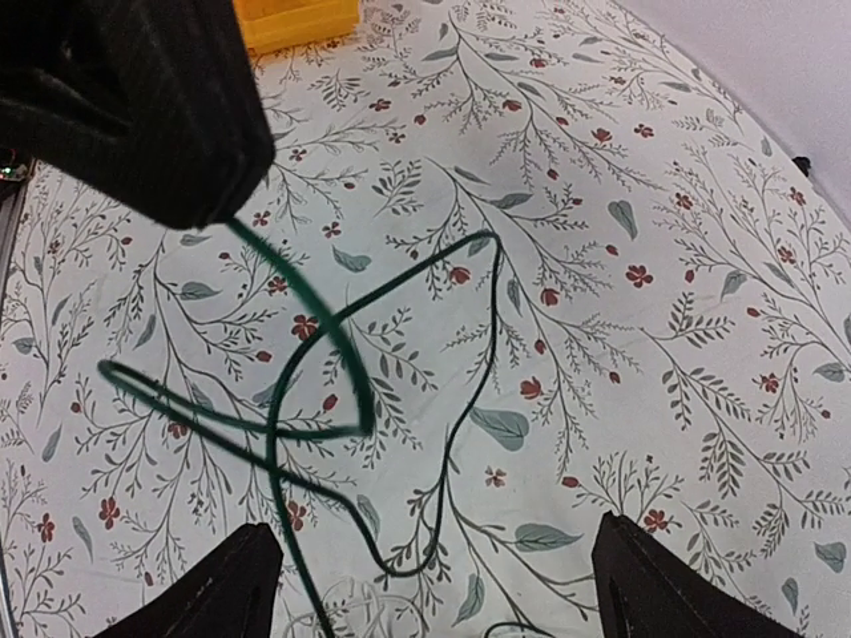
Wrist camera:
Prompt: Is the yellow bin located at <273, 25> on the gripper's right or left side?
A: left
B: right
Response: A

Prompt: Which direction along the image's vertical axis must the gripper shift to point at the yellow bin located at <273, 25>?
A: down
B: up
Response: B

